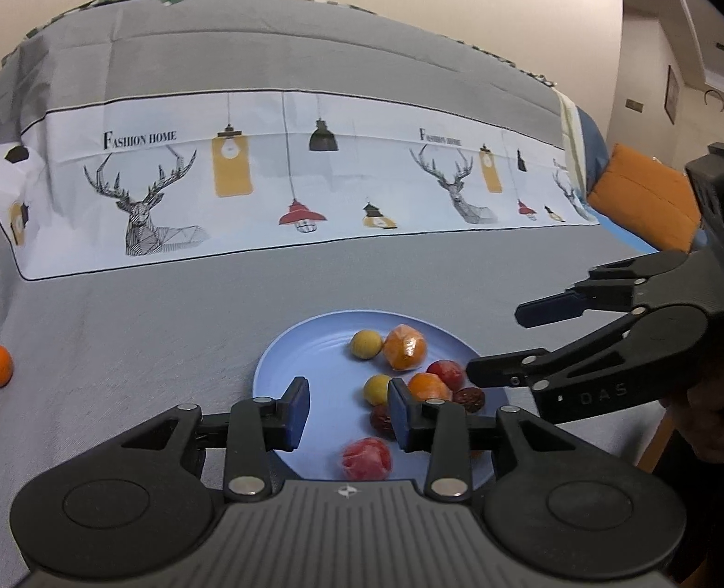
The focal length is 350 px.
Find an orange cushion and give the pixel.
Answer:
(643,196)

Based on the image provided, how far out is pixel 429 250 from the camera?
21.05 inches

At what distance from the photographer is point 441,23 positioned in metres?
0.754

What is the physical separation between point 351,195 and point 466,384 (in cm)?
42.3

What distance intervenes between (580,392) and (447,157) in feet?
2.327

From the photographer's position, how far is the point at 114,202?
0.416 m

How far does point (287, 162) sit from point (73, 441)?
511 mm

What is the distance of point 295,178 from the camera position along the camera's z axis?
1.815 ft

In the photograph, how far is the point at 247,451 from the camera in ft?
0.233

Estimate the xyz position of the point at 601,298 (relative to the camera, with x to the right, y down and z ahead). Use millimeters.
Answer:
(151, 2, 178)

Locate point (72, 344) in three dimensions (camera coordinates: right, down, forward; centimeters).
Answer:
(-27.5, 4.6, 24.1)

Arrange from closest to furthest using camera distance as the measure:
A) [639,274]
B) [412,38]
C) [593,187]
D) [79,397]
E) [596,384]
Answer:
[596,384]
[639,274]
[79,397]
[412,38]
[593,187]

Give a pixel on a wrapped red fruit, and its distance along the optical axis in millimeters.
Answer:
[366,458], 190 millimeters

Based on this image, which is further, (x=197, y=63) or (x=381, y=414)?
(x=197, y=63)

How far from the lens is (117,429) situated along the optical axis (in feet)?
0.619

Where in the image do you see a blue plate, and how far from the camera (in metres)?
(305, 358), 0.282 metres

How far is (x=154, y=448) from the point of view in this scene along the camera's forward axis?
0.072m

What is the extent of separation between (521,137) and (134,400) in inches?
42.64

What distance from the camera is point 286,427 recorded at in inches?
3.75

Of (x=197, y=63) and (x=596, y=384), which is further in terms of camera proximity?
(x=197, y=63)
